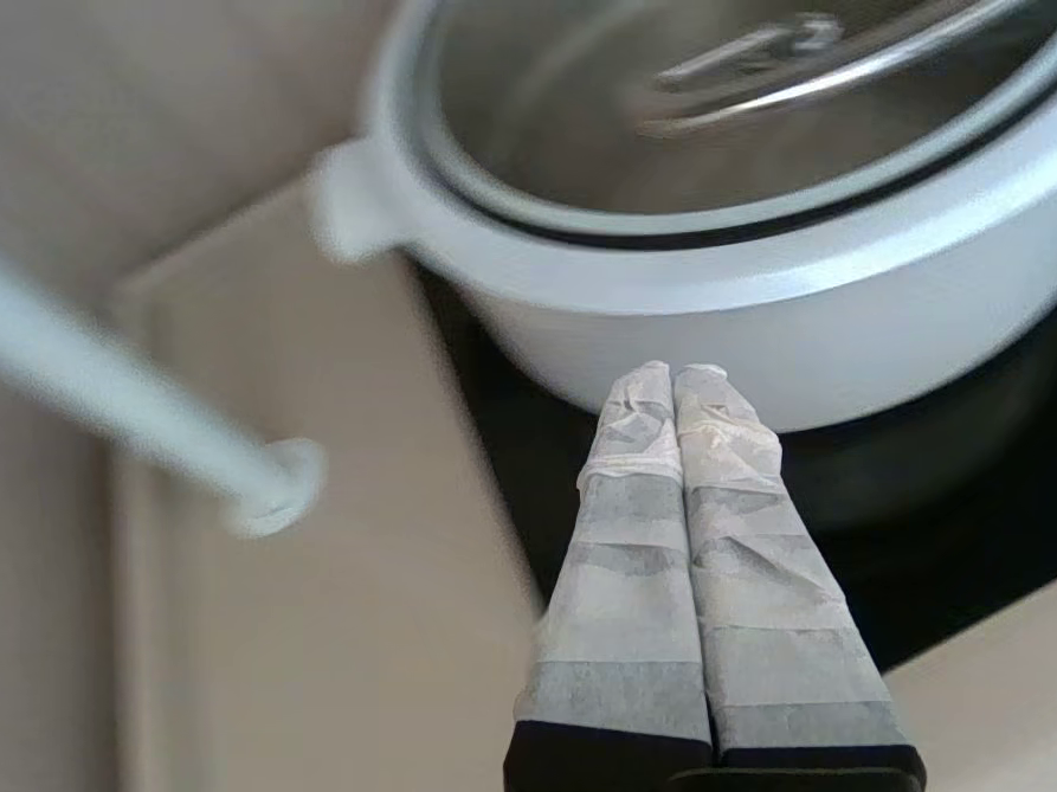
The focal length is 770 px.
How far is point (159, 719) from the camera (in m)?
0.347
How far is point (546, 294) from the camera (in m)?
0.263
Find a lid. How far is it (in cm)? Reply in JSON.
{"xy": [550, 75], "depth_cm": 42.9}
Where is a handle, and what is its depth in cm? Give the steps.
Pixel: (355, 223)
Endpoints: (329, 148), (368, 256)
Apparent size = √((368 - 329)² + (256 - 148)²) = 115 px
Actual size ≈ 5.4 cm
Distance = focal length × actual size / apparent size = 770 × 5.4 / 115 = 36.2 cm
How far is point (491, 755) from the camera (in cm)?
31.3
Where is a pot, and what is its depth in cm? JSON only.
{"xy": [850, 279], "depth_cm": 22.9}
